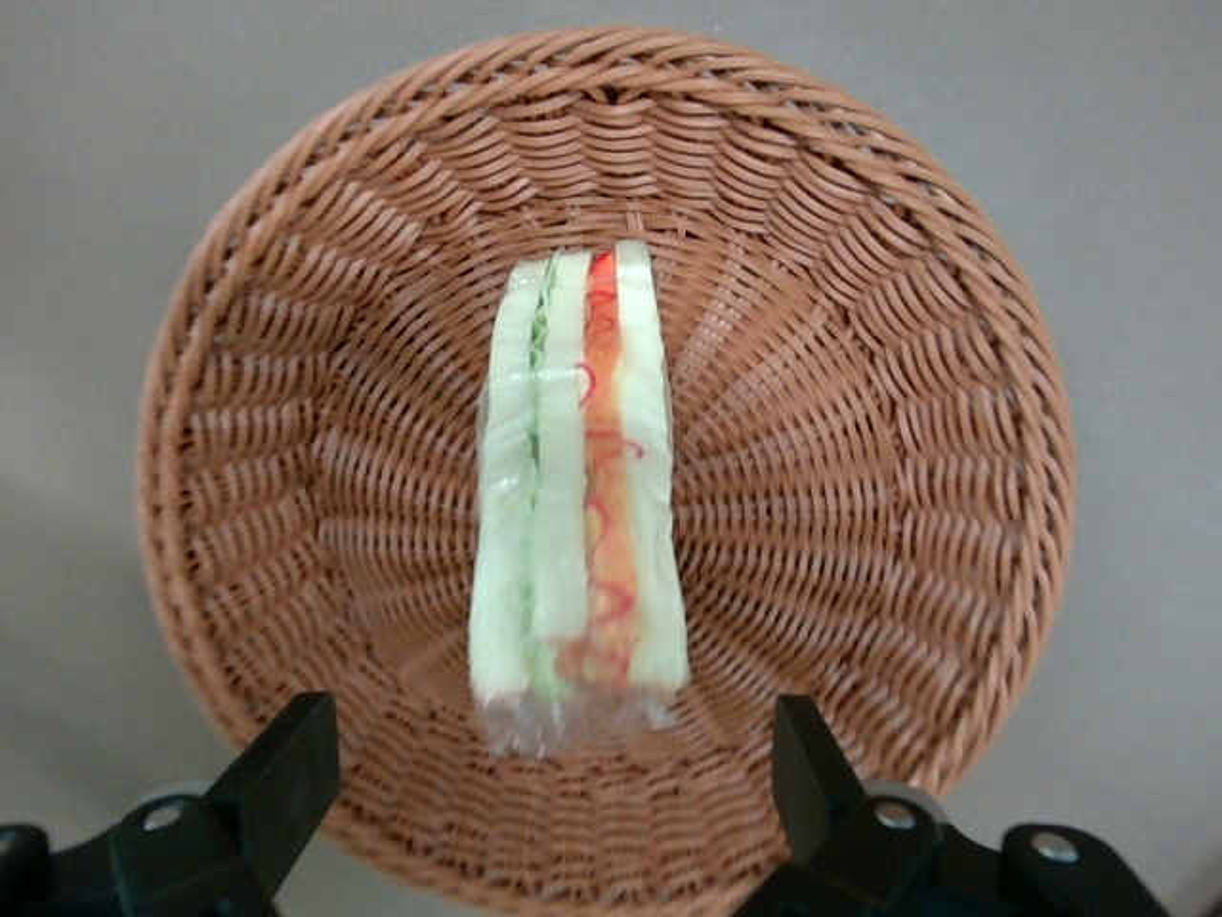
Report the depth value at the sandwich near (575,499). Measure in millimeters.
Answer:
176
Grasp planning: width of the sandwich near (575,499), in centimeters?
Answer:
4.8
